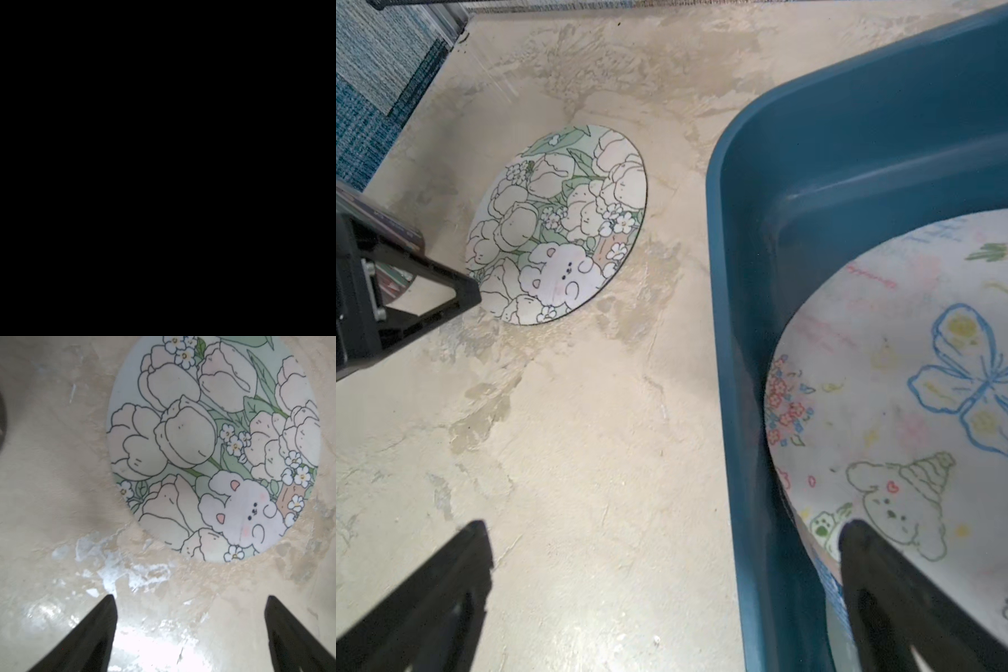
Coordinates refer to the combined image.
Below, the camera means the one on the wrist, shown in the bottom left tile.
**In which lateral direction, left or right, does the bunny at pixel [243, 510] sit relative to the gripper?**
right

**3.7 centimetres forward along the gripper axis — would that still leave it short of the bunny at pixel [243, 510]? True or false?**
true

